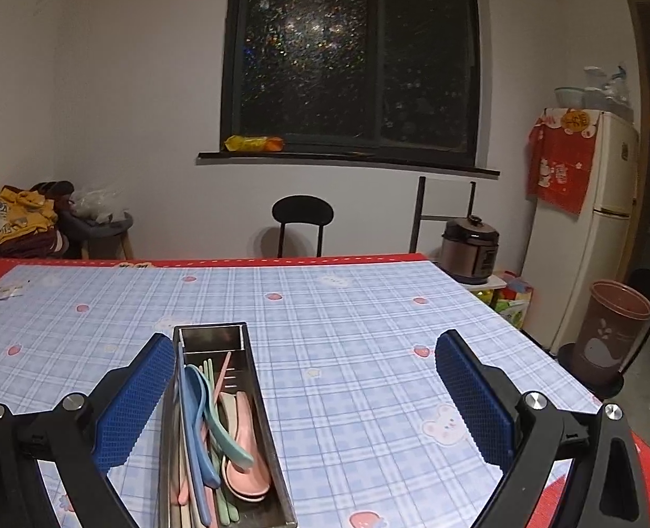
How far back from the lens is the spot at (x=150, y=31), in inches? 38.3
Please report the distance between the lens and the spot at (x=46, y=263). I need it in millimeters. 573
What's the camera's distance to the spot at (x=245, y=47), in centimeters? 119.2
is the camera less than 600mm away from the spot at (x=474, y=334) Yes
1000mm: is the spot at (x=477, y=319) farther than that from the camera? No
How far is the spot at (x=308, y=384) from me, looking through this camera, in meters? 0.371
